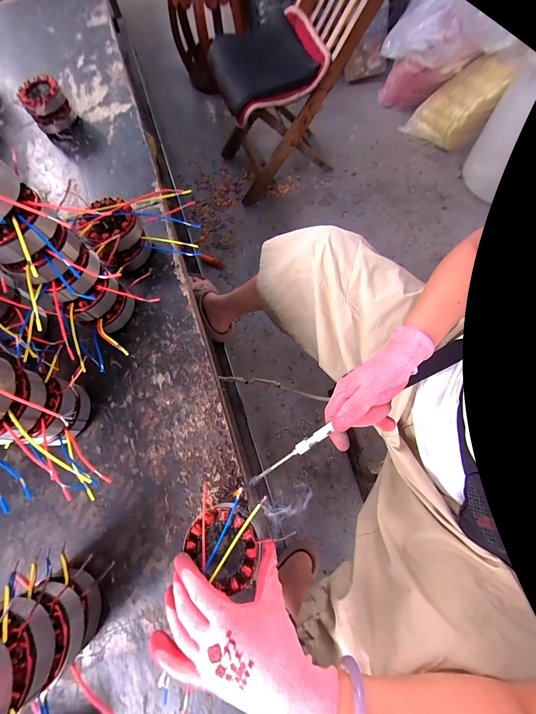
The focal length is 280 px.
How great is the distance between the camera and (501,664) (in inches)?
10.77

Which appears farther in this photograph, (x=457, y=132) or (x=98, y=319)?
(x=457, y=132)

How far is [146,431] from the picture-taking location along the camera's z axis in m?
0.397

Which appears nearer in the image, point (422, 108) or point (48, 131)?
point (48, 131)

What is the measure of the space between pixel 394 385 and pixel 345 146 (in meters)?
1.340

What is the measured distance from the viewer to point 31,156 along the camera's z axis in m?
0.610

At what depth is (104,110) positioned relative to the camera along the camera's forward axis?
610mm

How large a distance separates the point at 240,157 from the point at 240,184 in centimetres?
10.0

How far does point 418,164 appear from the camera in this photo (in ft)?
3.858

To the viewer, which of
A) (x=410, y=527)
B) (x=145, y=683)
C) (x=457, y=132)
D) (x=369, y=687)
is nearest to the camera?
(x=369, y=687)

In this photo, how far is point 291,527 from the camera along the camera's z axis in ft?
2.664

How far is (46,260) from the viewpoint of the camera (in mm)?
320

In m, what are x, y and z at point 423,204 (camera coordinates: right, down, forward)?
(0.631, -0.617, 1.130)

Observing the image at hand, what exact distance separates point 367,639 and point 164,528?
0.262 m

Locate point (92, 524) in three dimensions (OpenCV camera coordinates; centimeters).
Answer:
(-22.8, 21.8, 36.2)

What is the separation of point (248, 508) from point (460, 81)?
1.597m

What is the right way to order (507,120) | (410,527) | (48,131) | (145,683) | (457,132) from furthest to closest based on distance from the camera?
(457,132)
(507,120)
(48,131)
(410,527)
(145,683)

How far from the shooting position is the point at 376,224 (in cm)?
112.2

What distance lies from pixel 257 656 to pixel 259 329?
2.782 feet

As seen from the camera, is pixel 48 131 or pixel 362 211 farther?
pixel 362 211

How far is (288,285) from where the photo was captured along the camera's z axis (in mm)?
605

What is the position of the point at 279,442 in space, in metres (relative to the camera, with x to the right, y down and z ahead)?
(0.037, 0.282, 0.921)

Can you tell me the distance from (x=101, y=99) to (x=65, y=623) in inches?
36.02
